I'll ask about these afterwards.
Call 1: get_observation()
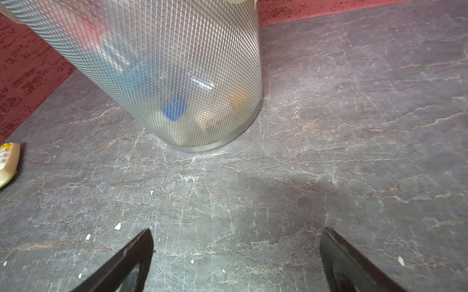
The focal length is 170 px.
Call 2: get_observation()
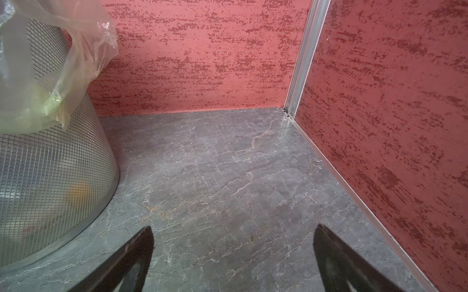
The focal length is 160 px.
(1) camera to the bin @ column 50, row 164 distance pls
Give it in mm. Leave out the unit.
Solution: 187
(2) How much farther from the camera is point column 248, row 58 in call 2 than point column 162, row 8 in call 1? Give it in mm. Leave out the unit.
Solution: 348
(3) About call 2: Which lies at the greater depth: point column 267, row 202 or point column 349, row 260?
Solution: point column 267, row 202
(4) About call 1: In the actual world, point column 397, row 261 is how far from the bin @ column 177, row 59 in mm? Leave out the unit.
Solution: 263
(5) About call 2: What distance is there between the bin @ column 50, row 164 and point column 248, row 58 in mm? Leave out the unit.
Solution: 456
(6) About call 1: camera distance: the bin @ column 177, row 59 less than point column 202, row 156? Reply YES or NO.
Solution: YES
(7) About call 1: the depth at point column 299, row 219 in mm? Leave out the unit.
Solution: 193
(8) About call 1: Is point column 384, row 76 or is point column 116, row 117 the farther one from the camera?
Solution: point column 116, row 117
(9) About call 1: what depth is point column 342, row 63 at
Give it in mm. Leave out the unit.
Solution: 292
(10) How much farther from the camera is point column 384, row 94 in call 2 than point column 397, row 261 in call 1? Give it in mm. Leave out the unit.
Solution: 144
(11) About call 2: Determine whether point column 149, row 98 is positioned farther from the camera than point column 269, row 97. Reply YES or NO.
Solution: NO
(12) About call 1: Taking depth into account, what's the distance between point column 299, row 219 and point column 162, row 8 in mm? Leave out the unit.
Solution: 223
